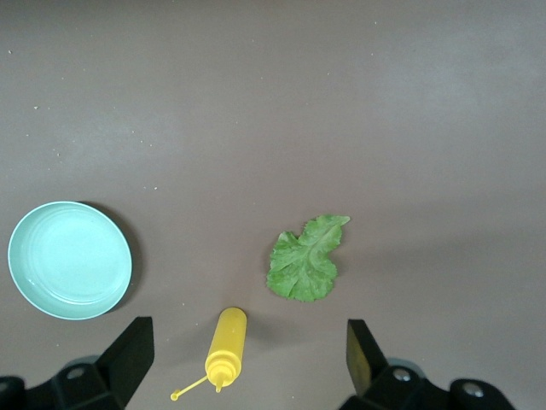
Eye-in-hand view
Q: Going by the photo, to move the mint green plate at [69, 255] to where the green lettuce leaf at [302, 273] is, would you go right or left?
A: right
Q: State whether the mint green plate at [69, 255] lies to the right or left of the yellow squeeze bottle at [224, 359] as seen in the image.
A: left
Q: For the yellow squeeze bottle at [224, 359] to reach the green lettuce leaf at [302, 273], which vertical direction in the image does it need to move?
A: up
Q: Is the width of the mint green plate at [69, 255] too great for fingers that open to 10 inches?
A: no
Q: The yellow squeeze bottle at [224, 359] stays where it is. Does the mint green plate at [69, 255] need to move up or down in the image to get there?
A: down
